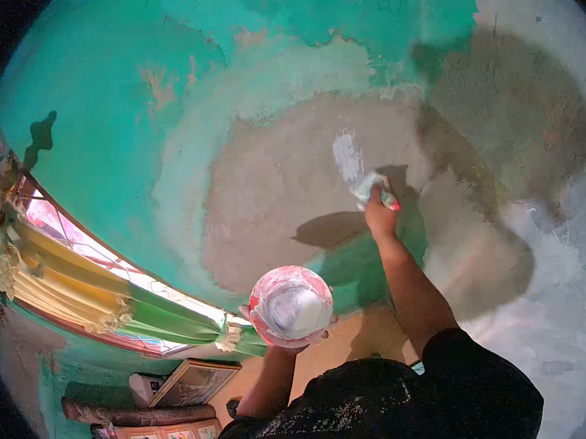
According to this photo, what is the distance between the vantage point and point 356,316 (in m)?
1.610

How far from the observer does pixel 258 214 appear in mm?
497

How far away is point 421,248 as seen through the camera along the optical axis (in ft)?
2.367

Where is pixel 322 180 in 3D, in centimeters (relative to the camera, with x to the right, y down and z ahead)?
(6.4, -8.7, 49.5)

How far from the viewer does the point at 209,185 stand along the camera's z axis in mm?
391

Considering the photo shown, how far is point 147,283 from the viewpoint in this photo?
59.1 centimetres

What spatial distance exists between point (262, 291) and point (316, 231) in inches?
11.17

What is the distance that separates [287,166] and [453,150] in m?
0.363

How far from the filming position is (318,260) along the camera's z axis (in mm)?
768

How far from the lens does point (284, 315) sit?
15.30 inches

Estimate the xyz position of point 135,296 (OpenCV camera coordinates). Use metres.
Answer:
(-0.453, 0.210, 0.498)

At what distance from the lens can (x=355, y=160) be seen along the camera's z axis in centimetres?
48.1

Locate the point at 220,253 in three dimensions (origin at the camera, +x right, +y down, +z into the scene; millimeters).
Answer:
(-183, 83, 542)

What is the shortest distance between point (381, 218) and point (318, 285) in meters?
0.170

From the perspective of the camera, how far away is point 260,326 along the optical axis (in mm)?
371
